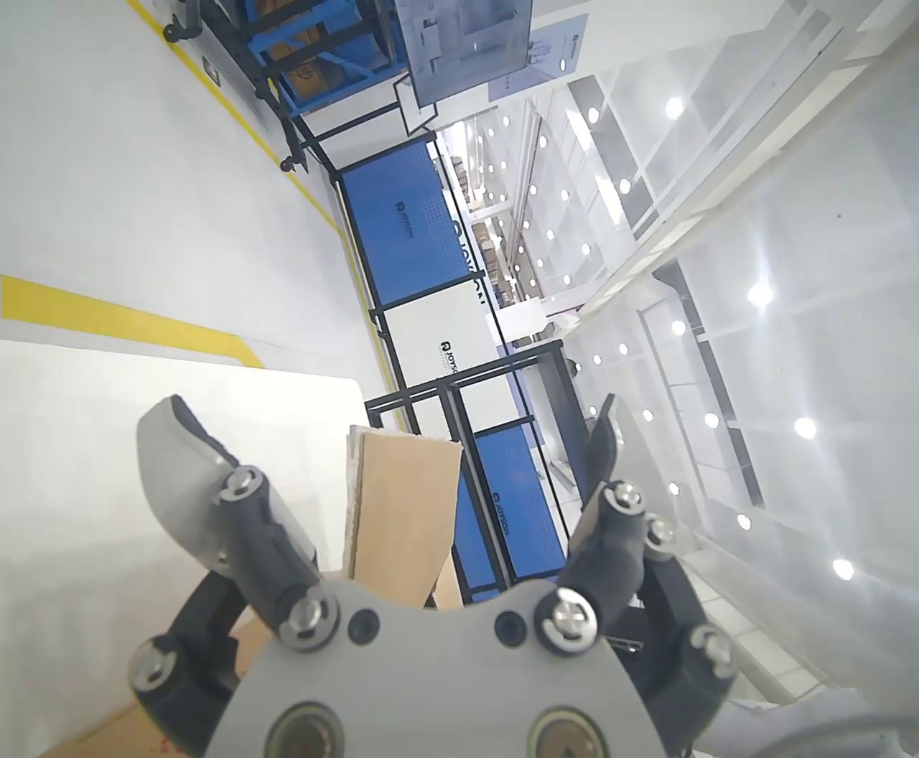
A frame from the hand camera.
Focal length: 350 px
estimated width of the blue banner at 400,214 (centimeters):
84.0
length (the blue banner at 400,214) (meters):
1.339
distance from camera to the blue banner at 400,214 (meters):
3.135
